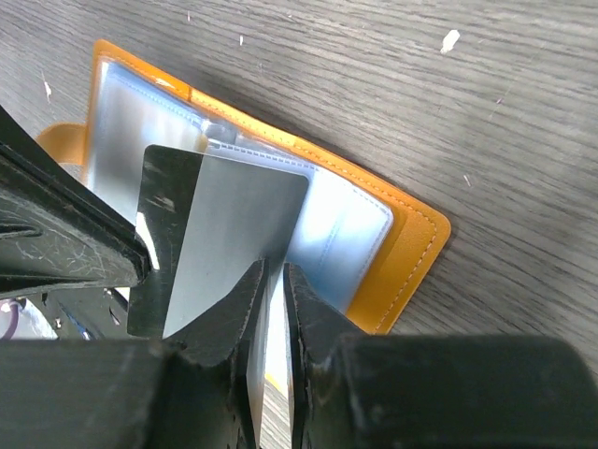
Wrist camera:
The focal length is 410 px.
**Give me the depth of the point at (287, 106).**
14.8 cm

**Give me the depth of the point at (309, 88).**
14.0 cm

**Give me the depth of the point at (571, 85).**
9.6 cm

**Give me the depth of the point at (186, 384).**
4.3 cm

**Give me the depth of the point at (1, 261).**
13.5 cm

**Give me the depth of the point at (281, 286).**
15.3 cm

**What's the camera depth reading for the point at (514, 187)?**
10.7 cm

